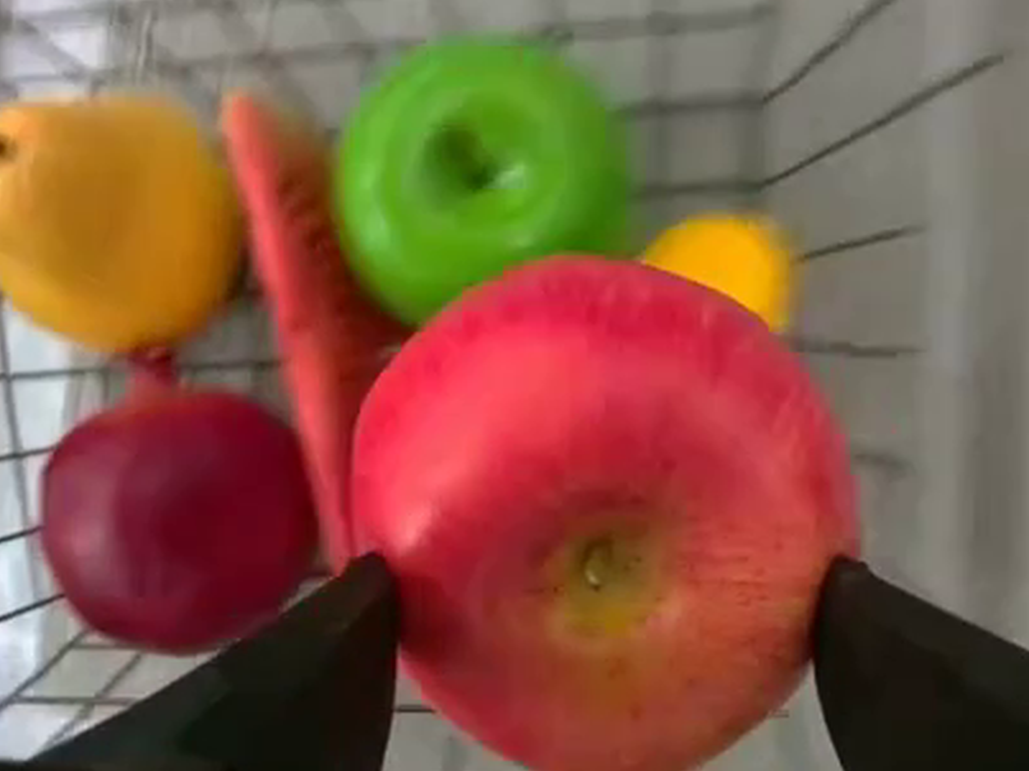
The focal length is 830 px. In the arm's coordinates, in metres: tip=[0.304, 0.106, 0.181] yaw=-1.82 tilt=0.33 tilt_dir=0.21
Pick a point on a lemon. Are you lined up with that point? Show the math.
Lemon: pixel (726, 261)
Where the gripper would land: (607, 596)
Gap right in the picture ≈ 0.024 m
Gap up in the picture ≈ 0.062 m
Picture right, in the arm's axes = (cos(yaw), sin(yaw)) = (cos(-1.82), sin(-1.82)) = (-0.247, -0.969)
Picture up, in the arm's axes = (-sin(yaw), cos(yaw)) = (0.969, -0.247)
Move = gap right × picture right + gap up × picture up = 0.024 × (-0.247, -0.969) + 0.062 × (0.969, -0.247) = (0.054, -0.039) m
Target = tip + move = (0.304, 0.106) + (0.054, -0.039) = (0.358, 0.067) m
Length of the move = √(0.054² + (-0.039)²) = 0.067 m
Lined up (within 0.02 m)? 0.067 ≥ 0.02, so no
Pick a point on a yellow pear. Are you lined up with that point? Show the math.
Yellow pear: pixel (103, 220)
Where the gripper would land: (607, 596)
Gap right in the picture ≈ -0.140 m
Gap up in the picture ≈ 0.075 m
Picture right, in the arm's axes = (cos(yaw), sin(yaw)) = (cos(-1.82), sin(-1.82)) = (-0.247, -0.969)
Picture up, in the arm's axes = (-sin(yaw), cos(yaw)) = (0.969, -0.247)
Move = gap right × picture right + gap up × picture up = -0.140 × (-0.247, -0.969) + 0.075 × (0.969, -0.247) = (0.107, 0.117) m
Target = tip + move = (0.304, 0.106) + (0.107, 0.117) = (0.411, 0.223) m
Length of the move = √(0.107² + 0.117²) = 0.159 m
Lined up (within 0.02 m)? 0.159 ≥ 0.02, so no
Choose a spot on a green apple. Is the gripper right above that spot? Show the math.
Green apple: pixel (478, 169)
Where the gripper would land: (607, 596)
Gap right in the picture ≈ -0.036 m
Gap up in the picture ≈ 0.082 m
Picture right, in the arm's axes = (cos(yaw), sin(yaw)) = (cos(-1.82), sin(-1.82)) = (-0.247, -0.969)
Picture up, in the arm's axes = (-sin(yaw), cos(yaw)) = (0.969, -0.247)
Move = gap right × picture right + gap up × picture up = -0.036 × (-0.247, -0.969) + 0.082 × (0.969, -0.247) = (0.088, 0.015) m
Target = tip + move = (0.304, 0.106) + (0.088, 0.015) = (0.392, 0.121) m
Length of the move = √(0.088² + 0.015²) = 0.089 m
Lined up (within 0.02 m)? 0.089 ≥ 0.02, so no
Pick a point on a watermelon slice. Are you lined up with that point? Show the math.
Watermelon slice: pixel (289, 292)
Where the gripper would land: (607, 596)
Gap right in the picture ≈ -0.081 m
Gap up in the picture ≈ 0.053 m
Picture right, in the arm's axes = (cos(yaw), sin(yaw)) = (cos(-1.82), sin(-1.82)) = (-0.247, -0.969)
Picture up, in the arm's axes = (-sin(yaw), cos(yaw)) = (0.969, -0.247)
Move = gap right × picture right + gap up × picture up = -0.081 × (-0.247, -0.969) + 0.053 × (0.969, -0.247) = (0.071, 0.065) m
Target = tip + move = (0.304, 0.106) + (0.071, 0.065) = (0.375, 0.171) m
Length of the move = √(0.071² + 0.065²) = 0.096 m
Lined up (within 0.02 m)? 0.096 ≥ 0.02, so no
